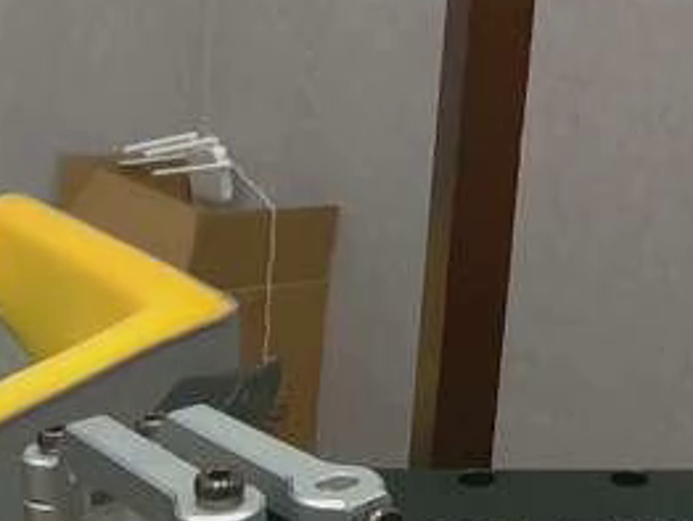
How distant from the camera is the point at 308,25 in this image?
2.033 metres

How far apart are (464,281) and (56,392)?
3.076 feet

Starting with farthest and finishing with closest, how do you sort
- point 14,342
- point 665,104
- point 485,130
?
point 14,342, point 665,104, point 485,130

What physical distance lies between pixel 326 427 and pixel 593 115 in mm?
892

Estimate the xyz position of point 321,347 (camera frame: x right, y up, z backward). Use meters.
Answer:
(-0.042, -0.166, -2.072)

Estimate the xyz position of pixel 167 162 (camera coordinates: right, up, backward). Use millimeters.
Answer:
(-386, 220, -2340)

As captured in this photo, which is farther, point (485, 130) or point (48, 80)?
point (48, 80)

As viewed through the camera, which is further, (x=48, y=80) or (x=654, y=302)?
(x=48, y=80)

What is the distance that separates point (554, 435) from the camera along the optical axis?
1.604 meters

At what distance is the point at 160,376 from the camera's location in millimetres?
1418

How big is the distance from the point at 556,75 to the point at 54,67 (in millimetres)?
1153

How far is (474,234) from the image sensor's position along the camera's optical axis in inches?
20.88

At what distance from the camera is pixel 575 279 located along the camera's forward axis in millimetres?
1543

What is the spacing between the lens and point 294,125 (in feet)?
6.859

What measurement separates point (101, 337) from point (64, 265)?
0.356m

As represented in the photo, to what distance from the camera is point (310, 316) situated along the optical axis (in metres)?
2.048

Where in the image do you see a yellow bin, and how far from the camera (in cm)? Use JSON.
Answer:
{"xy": [99, 263], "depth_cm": 171.2}

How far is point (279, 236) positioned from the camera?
1.967 meters
